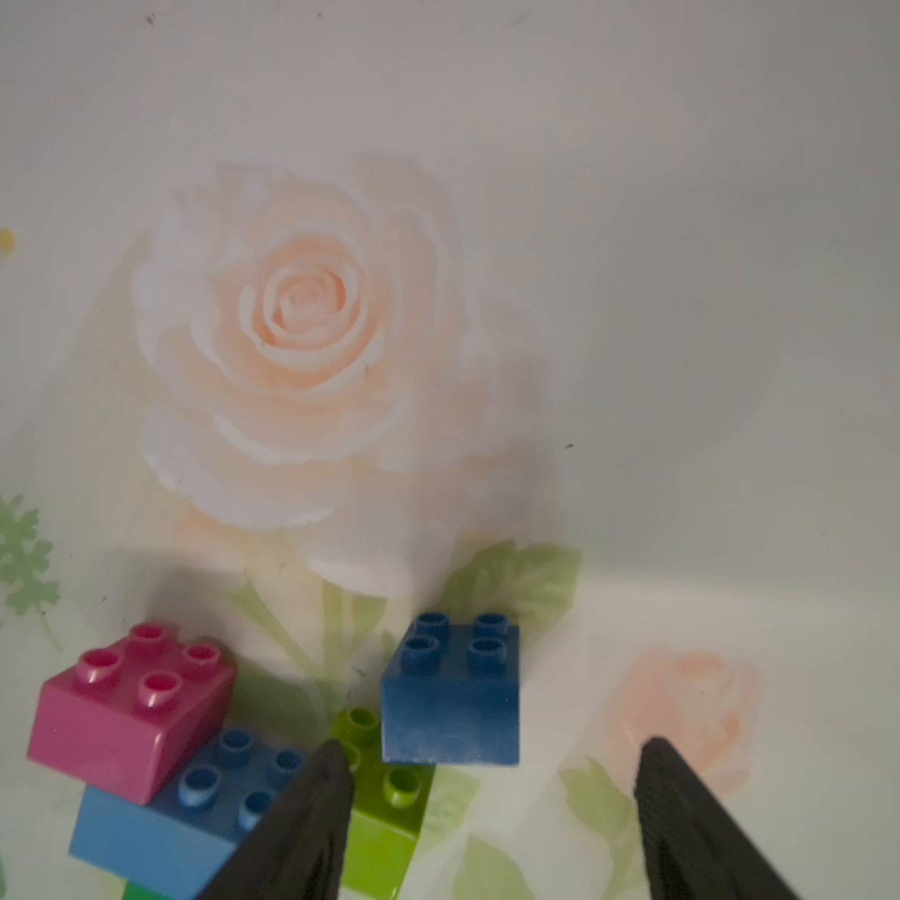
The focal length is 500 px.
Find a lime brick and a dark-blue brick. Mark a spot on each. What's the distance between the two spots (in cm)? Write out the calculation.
Lime brick: at (387, 811), depth ≈ 13.0 cm
Dark-blue brick: at (448, 702), depth ≈ 11.5 cm
Gap in the image plane ≈ 3.7 cm
Depth gap = 13.0 − 11.5 = 1.5 cm
Total distance = √(gap in the image plane² + depth gap²) = √(3.7² + 1.5²) = 4.0 cm
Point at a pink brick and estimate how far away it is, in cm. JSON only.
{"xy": [130, 713], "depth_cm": 13.1}
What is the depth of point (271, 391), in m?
0.146
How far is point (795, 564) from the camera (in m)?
0.146
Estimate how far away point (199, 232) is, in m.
0.143
